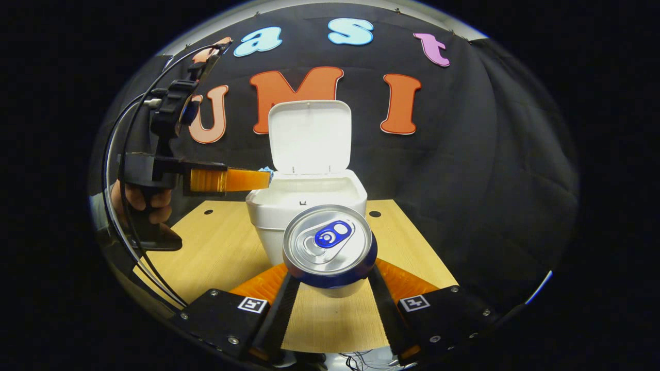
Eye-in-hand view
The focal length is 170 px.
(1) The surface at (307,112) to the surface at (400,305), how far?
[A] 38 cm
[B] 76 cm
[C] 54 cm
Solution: [A]
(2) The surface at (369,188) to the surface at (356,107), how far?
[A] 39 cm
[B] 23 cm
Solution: [A]
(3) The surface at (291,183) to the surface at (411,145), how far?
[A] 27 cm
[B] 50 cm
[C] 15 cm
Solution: [B]
